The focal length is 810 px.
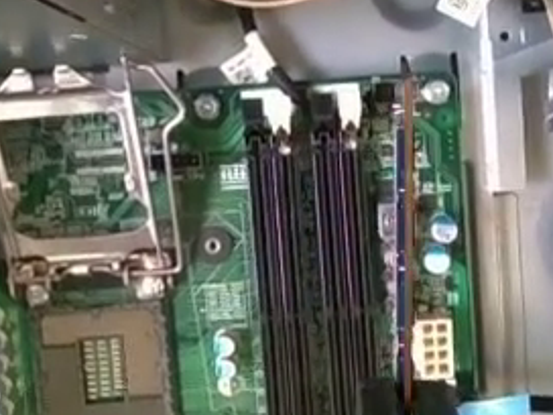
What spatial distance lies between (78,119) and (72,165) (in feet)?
0.048

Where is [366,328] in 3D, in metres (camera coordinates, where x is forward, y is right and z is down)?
(0.251, 0.029, 0.038)

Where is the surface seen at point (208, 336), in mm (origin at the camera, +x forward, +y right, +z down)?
(259, -21, 41)

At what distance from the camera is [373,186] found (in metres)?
0.249

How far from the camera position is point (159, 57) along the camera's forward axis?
0.252 metres

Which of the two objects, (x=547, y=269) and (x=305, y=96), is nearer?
(x=305, y=96)

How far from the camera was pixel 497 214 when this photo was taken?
0.868 ft

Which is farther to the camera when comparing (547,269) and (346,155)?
(547,269)

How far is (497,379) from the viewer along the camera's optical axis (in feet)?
0.880

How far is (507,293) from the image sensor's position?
0.877 ft

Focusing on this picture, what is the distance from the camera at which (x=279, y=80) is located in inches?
9.58

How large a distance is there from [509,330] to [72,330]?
0.470 ft

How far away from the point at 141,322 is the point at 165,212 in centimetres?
3.6

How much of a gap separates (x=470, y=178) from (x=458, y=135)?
0.017m

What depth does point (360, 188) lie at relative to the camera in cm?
24.7

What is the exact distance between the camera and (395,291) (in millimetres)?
236
